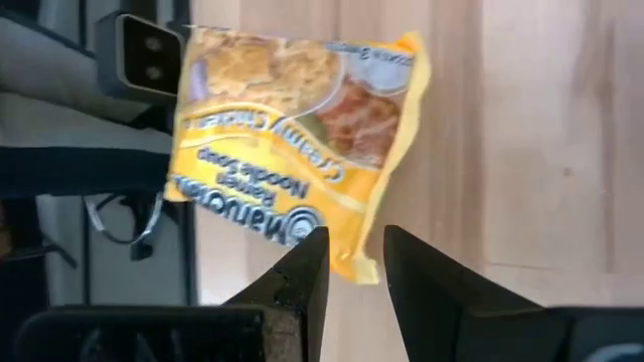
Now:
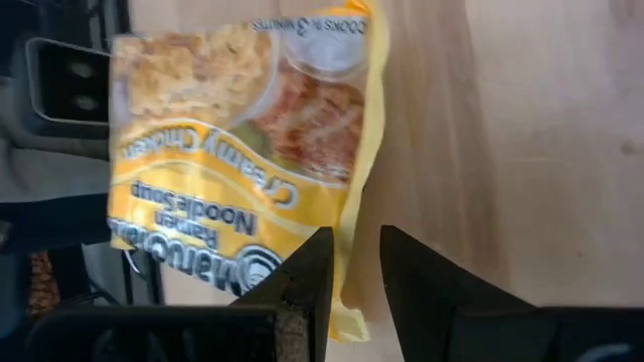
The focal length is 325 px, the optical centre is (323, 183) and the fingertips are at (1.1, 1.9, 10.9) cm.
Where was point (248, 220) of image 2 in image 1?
[301, 188]
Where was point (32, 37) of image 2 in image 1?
[123, 13]
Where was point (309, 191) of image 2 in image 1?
[352, 172]
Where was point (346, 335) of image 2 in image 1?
[361, 276]
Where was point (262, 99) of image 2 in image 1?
[327, 100]
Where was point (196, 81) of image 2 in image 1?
[272, 77]
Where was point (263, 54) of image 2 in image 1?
[332, 67]
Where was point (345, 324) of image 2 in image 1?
[362, 268]
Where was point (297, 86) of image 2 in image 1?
[355, 96]
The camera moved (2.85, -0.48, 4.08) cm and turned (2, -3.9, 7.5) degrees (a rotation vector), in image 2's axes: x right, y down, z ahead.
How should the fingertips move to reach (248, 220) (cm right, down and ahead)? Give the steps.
Match in image 1: (301, 188)
Lens distortion: small
Without the rotation = (301, 188) rotated by (-2, 3.9, -7.5) degrees = (325, 201)
Shift in x = 325 - 248 = 77 px
Pixels from centre = 325 - 323 = 2 px
Depth = (focal length · move right - pixels from centre · move ahead) / shift = (325 · 2.85 - 2 · 4.08) / 77 = (926.25 - 8.16) / 77 = 918.09 / 77 = 11.9 cm
Right of the camera = (x - centre x) · depth / focal length = (248 - 323) · 11.9 / 325 = -2.7 cm
Down from the camera = (y - centre y) · depth / focal length = (220 - 183) · 11.9 / 325 = 1.4 cm
From the fingertips = (right, down, depth) - fingertips = (-2.7, 1.4, 11.9) - (1.1, 1.9, 10.9) = (-3.8, -0.5, 1.0) cm
Between the fingers? maybe
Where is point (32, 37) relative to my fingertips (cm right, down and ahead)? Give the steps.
Match in image 1: (123, 13)
Lens distortion: small
Without the rotation = (123, 13) rotated by (-2, 3.9, -7.5) degrees = (137, 58)
Shift in x = 137 - 32 = 105 px
Pixels from centre = 137 - 323 = -186 px
Depth = (focal length · move right - pixels from centre · move ahead) / shift = (325 · 2.85 - (-186) · 4.08) / 105 = (926.25 - (-758.88)) / 105 = 1685.13 / 105 = 16.0 cm
Right of the camera ≈ -14.5 cm
Down from the camera ≈ -7.3 cm
From the fingertips = (right, down, depth) - fingertips = (-14.5, -7.3, 16.0) - (1.1, 1.9, 10.9) = (-15.6, -9.2, 5.1) cm
Between the fingers? no
